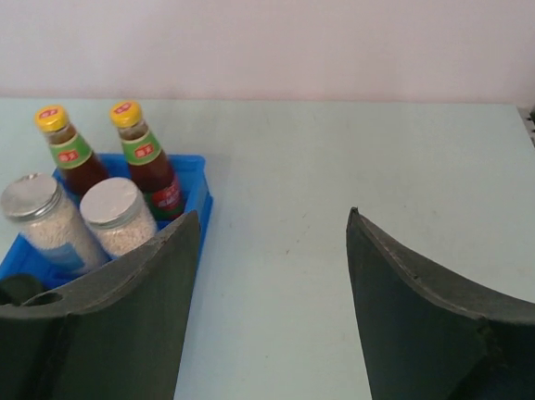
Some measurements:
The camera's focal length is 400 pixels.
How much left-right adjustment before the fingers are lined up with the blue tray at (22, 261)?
Around 11.2 inches to the left.
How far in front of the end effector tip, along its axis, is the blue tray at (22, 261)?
About 5.0 inches, forward only.
